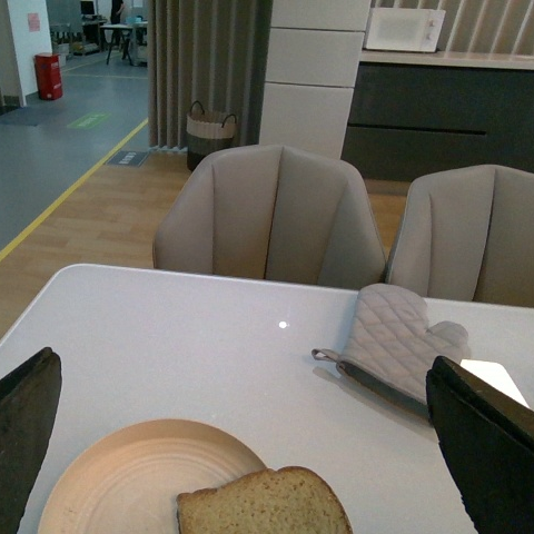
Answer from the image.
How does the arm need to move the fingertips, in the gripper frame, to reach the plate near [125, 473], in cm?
left by 8.7; down by 33.8; forward by 21.5

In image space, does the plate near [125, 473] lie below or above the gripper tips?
below

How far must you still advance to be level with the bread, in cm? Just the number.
15.7

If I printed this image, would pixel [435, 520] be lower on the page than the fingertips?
yes

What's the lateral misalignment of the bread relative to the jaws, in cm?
right by 5.0

